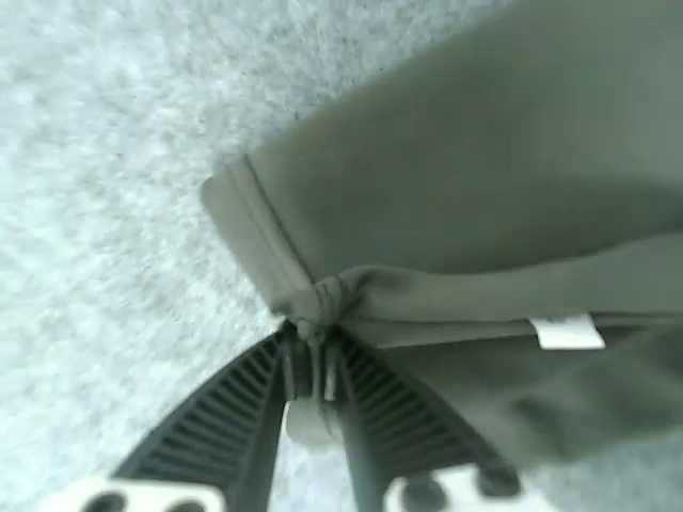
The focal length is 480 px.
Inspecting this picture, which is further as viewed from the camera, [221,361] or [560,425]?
[221,361]

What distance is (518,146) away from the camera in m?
0.146

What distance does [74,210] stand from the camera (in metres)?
0.177

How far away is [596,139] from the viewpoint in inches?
5.65

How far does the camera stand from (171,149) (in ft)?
0.550

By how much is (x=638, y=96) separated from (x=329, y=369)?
11.8 centimetres

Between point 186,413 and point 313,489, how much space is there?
0.118m

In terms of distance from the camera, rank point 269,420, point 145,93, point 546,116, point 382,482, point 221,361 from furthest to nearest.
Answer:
point 221,361, point 145,93, point 546,116, point 269,420, point 382,482

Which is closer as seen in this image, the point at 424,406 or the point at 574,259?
the point at 424,406

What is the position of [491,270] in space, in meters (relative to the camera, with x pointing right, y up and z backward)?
(0.049, -0.004, -0.155)

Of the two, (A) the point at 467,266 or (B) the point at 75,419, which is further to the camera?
(B) the point at 75,419

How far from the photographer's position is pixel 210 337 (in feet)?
0.598

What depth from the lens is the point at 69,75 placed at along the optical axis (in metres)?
0.165

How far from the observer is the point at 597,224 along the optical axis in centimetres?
14.9

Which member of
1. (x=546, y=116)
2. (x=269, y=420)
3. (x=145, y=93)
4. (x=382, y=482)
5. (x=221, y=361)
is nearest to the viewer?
(x=382, y=482)

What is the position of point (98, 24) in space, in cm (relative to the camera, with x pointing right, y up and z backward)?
(-8.0, 7.7, -16.0)

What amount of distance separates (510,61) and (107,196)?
144 mm

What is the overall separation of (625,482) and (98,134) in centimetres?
22.8

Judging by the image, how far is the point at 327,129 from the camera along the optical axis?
151mm

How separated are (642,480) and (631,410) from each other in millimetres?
43

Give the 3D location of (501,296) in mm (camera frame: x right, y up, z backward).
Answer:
(50, -12, -150)

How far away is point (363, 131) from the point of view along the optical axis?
14.9cm

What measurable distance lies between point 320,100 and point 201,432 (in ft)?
0.360
